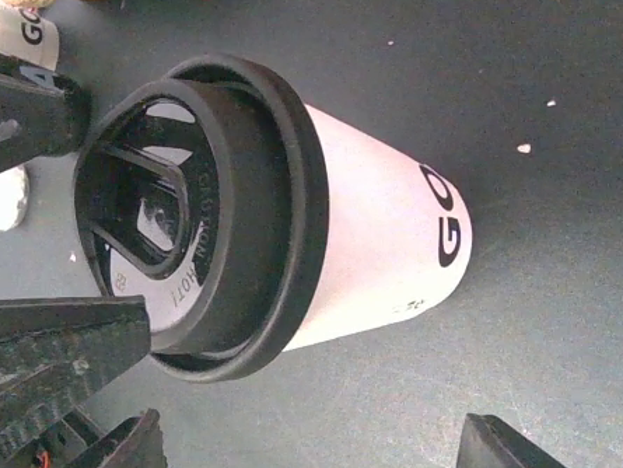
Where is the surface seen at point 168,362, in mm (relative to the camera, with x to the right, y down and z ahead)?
(-40, 36, 153)

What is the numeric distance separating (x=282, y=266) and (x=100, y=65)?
1.223 feet

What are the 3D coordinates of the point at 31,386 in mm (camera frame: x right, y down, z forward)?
(-56, 30, 107)

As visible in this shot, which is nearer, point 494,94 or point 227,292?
point 227,292

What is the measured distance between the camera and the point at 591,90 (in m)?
0.188

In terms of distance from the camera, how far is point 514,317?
0.654ft

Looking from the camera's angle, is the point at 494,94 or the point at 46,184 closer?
the point at 494,94

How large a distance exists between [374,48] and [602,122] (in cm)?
10.6

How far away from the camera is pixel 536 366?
193mm

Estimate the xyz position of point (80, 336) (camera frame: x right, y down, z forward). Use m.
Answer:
(-0.045, 0.020, 0.104)

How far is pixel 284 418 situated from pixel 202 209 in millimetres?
177

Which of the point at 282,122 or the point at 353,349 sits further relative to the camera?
the point at 353,349

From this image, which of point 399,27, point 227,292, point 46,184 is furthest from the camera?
point 46,184

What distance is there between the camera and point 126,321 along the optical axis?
0.111 m

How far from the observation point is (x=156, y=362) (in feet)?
0.513

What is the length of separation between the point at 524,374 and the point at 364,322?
0.065 meters

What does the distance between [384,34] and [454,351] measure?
5.53 inches

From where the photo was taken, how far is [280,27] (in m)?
0.293

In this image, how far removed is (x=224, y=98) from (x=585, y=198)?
127 mm

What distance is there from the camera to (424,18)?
234mm

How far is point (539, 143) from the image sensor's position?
0.198 metres

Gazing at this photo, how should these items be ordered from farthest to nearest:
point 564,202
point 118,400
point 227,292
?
point 118,400
point 564,202
point 227,292

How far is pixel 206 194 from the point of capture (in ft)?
0.414
